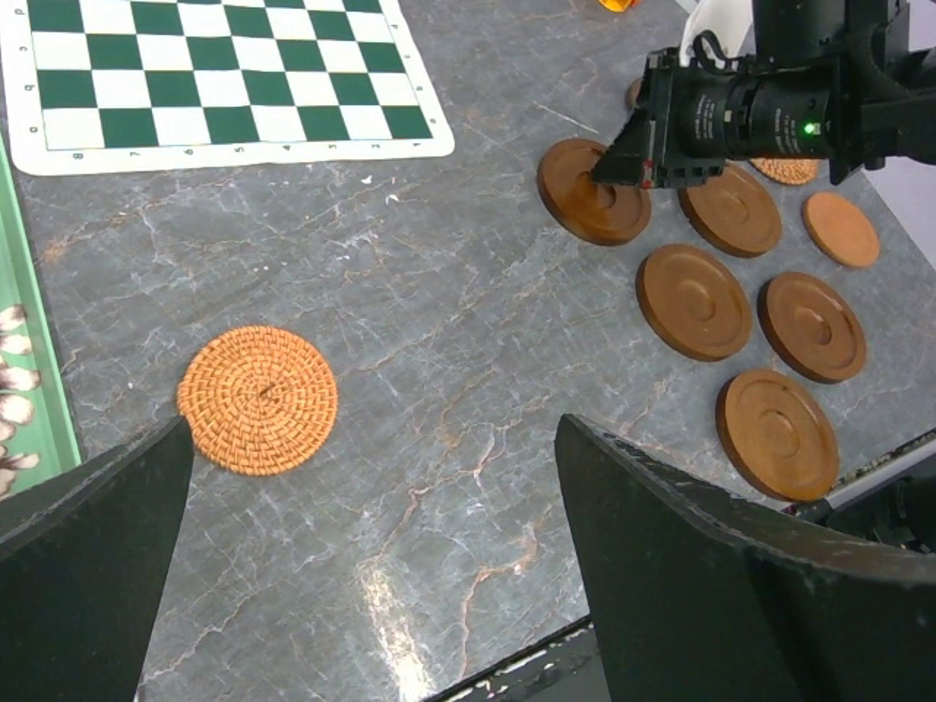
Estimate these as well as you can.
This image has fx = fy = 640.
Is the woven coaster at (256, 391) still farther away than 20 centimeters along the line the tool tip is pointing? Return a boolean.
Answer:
False
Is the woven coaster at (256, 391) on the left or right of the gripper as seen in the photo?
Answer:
Left.
